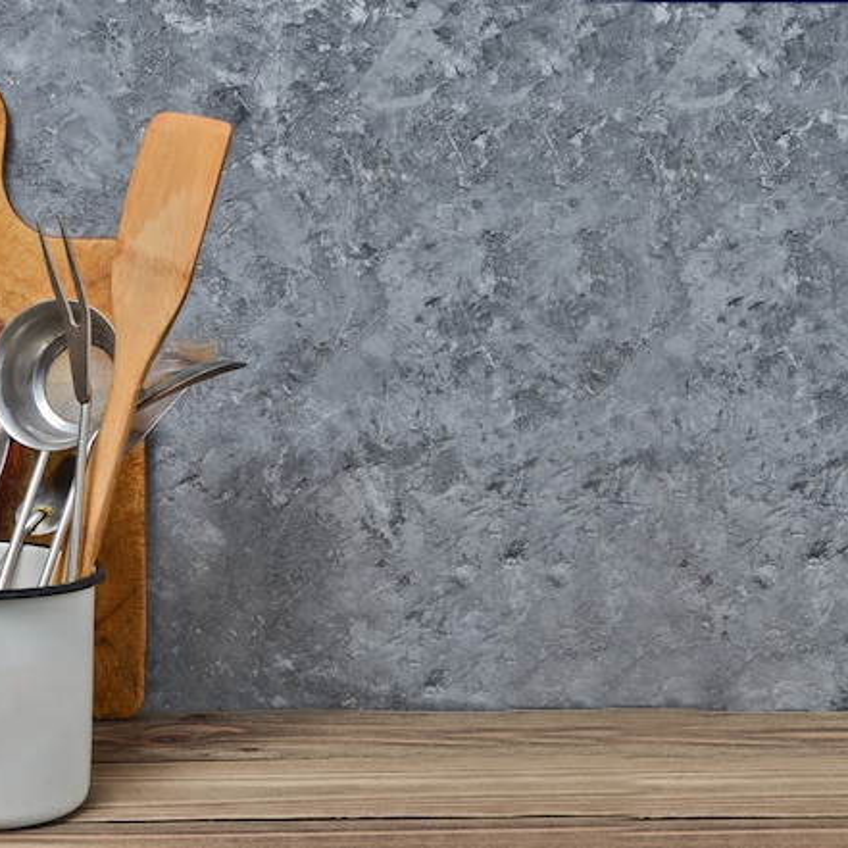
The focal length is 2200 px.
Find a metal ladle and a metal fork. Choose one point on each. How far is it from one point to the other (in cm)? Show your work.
Metal ladle: pixel (41, 397), depth ~ 117.6 cm
Metal fork: pixel (77, 379), depth ~ 108.8 cm
Difference in the image plane ~ 2.9 cm
Depth difference = 117.6 - 108.8 = 8.8 cm
Straight-line distance = sqrt(difference in the image plane**2 + depth difference**2) = sqrt(2.9**2 + 8.8**2) = 9.3 cm
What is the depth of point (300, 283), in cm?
123.1
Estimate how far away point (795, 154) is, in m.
1.249
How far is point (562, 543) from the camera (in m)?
1.253
